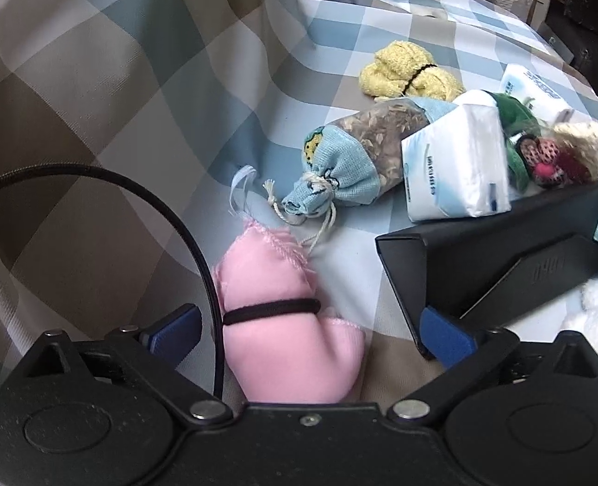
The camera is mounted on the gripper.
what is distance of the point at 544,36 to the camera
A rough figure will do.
About 77 cm
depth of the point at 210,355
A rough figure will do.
About 16 cm
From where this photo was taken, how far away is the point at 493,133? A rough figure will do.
About 13 cm
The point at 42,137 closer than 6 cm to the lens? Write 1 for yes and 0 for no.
0
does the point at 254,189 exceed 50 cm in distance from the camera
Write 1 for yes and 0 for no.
0
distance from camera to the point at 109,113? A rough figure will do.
About 13 cm
